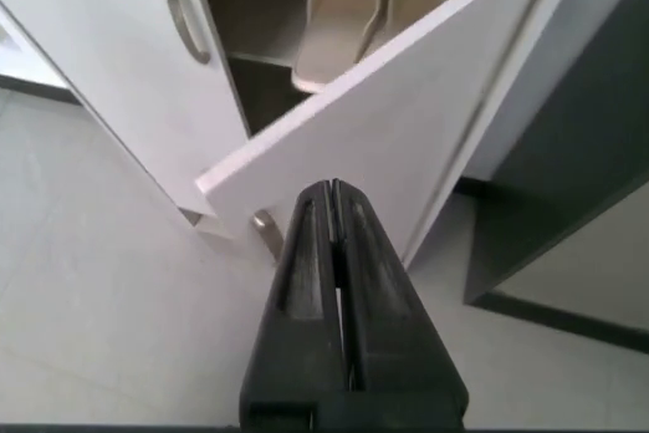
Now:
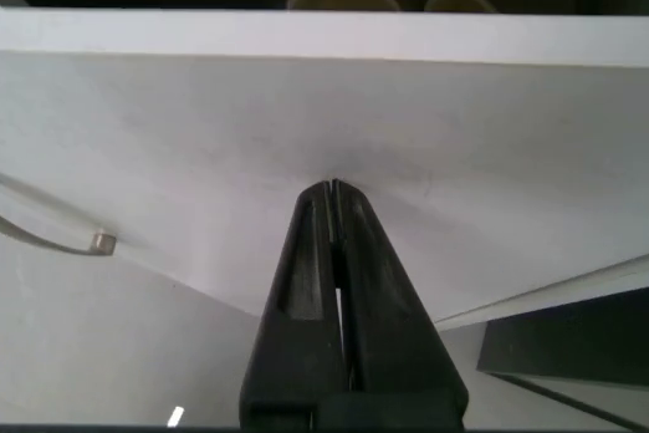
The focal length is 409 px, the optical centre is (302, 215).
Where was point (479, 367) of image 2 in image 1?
[465, 309]
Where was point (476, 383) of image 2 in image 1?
[465, 323]
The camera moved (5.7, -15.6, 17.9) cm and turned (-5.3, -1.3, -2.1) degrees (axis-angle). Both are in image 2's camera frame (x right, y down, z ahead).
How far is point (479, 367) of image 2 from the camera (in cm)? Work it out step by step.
In image 1: (465, 309)
Lens distortion: small
With the camera's turn undone = (465, 309) rotated by (5.3, 1.3, 2.1) degrees = (470, 277)
Parallax in y = 277 − 367 = -90 px
Pixels from centre = 277 − 215 = 62 px
Depth = (focal length × move down − pixels from centre × move ahead) / parallax = (409 × (-15.6) − 62 × 17.9) / (-90) = (-6380.4 − 1109.8) / (-90) = -7490.2 / (-90) = 83.2 cm
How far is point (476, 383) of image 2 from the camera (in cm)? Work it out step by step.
In image 1: (465, 323)
Lens distortion: small
With the camera's turn undone = (465, 323) rotated by (5.3, 1.3, 2.1) degrees = (469, 290)
Parallax in y = 290 − 383 = -93 px
Pixels from centre = 290 − 215 = 75 px
Depth = (focal length × move down − pixels from centre × move ahead) / parallax = (409 × (-15.6) − 75 × 17.9) / (-93) = (-6380.4 − 1342.5) / (-93) = -7722.9 / (-93) = 83.0 cm
